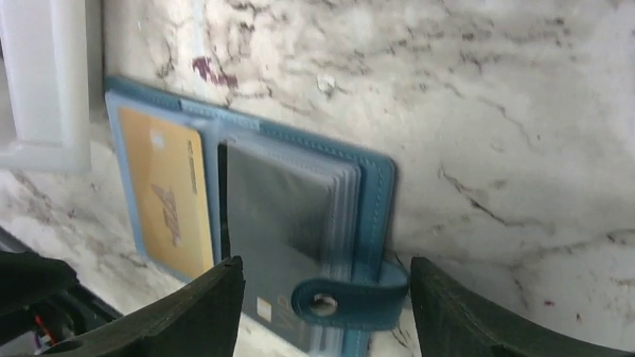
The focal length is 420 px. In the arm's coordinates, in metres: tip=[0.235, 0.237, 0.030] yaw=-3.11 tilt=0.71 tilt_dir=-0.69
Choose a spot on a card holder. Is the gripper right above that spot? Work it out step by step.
Card holder: at (366, 303)
Going straight down, the gripper lands at: (326, 268)
Gap right in the image ~ 0.017 m
Gap up in the image ~ -0.009 m
Image right, in the arm's axes = (cos(yaw), sin(yaw)) = (cos(-3.11), sin(-3.11)) = (-1.000, -0.032)
Image up, in the arm's axes = (-sin(yaw), cos(yaw)) = (0.032, -1.000)
Move = gap right * image right + gap up * image up = 0.017 * (-1.000, -0.032) + (-0.009) * (0.032, -1.000) = (-0.017, 0.008) m
New position = tip + move = (0.235, 0.237) + (-0.017, 0.008) = (0.218, 0.245) m
Distance to move = sqrt((-0.017)**2 + 0.008**2) = 0.019 m
Lined up (within 0.02 m)? 0.019 < 0.02, so yes
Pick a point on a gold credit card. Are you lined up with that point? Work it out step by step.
Gold credit card: at (163, 149)
Going straight down, the gripper lands at: (326, 268)
Gap right in the image ~ -0.089 m
Gap up in the image ~ 0.031 m
Image right, in the arm's axes = (cos(yaw), sin(yaw)) = (cos(-3.11), sin(-3.11)) = (-1.000, -0.032)
Image up, in the arm's axes = (-sin(yaw), cos(yaw)) = (0.032, -1.000)
Move = gap right * image right + gap up * image up = -0.089 * (-1.000, -0.032) + 0.031 * (0.032, -1.000) = (0.090, -0.028) m
New position = tip + move = (0.235, 0.237) + (0.090, -0.028) = (0.325, 0.209) m
Distance to move = sqrt(0.090**2 + (-0.028)**2) = 0.094 m
Lined up (within 0.02 m)? 0.094 >= 0.02, so no
